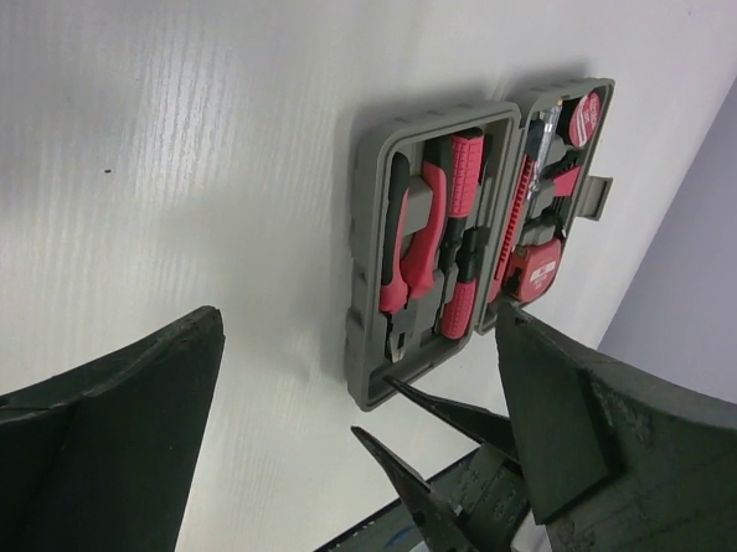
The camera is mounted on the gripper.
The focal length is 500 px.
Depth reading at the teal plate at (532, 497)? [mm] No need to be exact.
not visible
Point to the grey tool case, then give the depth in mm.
(369, 206), 243 millimetres
